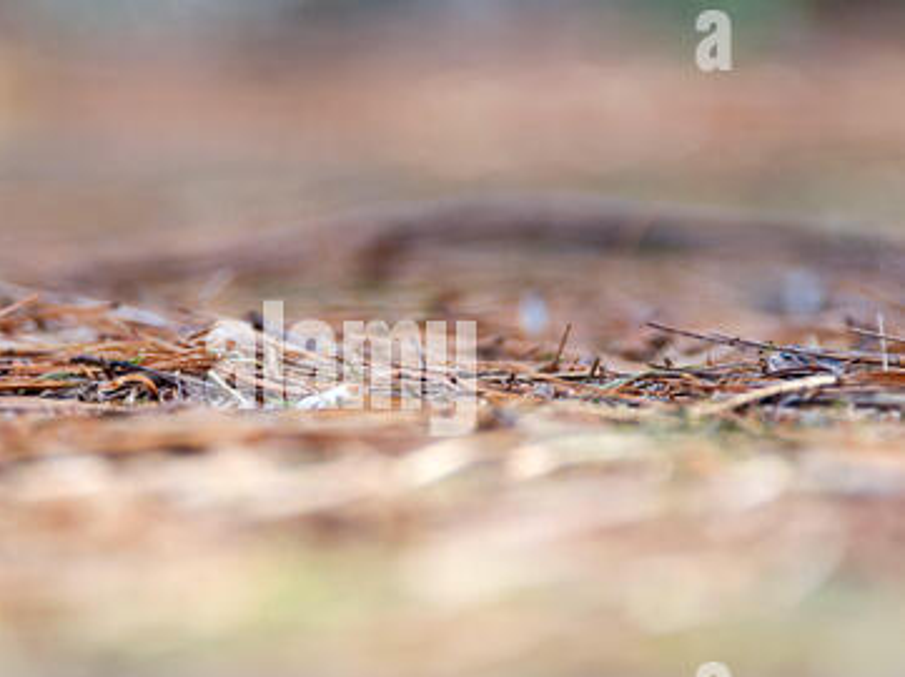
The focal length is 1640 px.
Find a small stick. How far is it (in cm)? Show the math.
Pixel: (765, 394)
Opposite edges: (693, 412), (836, 377)
Apparent span = √((836 - 693)² + (412 - 377)²) = 147 px
Real span ≈ 6.0 cm
Depth = focal length × real span / apparent span = 1640 × 6.0 / 147 = 66.9 cm
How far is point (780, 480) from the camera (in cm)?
58.6
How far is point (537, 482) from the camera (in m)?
0.59
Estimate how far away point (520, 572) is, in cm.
53.6
